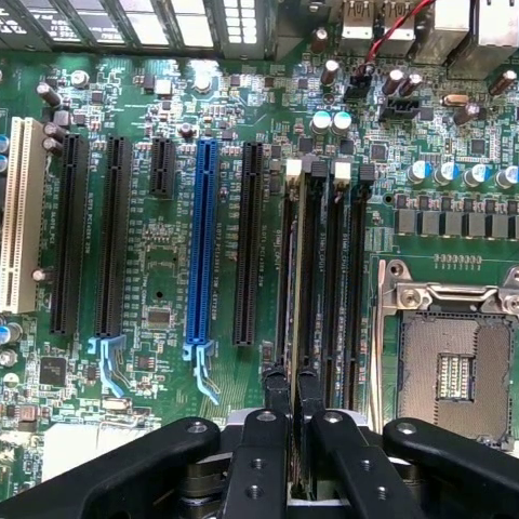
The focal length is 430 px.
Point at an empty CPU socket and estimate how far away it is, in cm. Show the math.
Position in the image: (456, 362)
Edge pixels: (402, 372), (507, 377)
Apparent span = √((507 − 402)² + (377 − 372)²) = 105 px
True span ≈ 4.7 cm
Distance = focal length × true span / apparent span = 430 × 4.7 / 105 = 19.2 cm
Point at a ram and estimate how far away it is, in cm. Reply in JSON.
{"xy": [290, 270], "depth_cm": 19.2}
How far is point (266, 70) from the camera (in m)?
0.198
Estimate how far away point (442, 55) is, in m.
0.188
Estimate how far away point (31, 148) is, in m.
0.184
